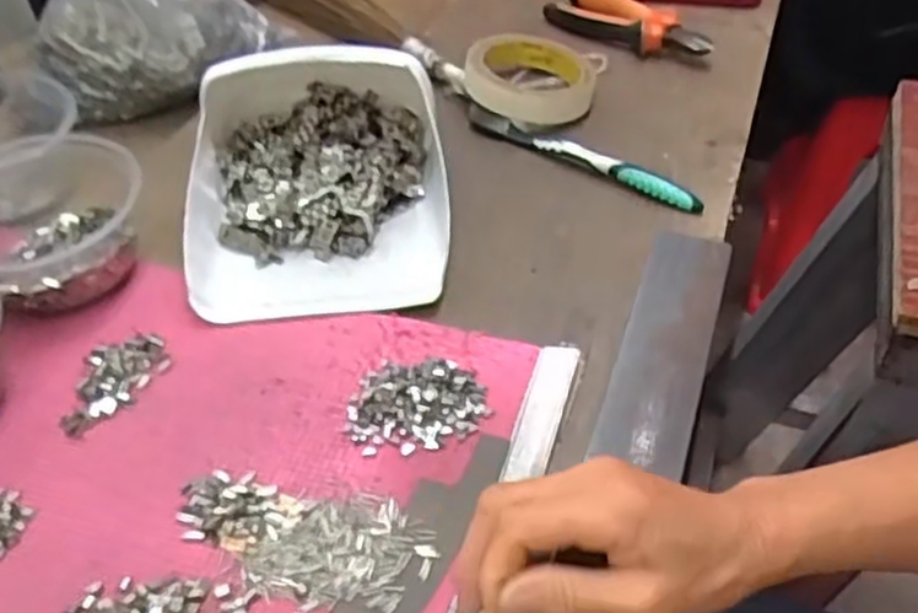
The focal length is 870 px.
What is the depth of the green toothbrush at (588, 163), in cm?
60.7
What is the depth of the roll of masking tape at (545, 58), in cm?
66.2
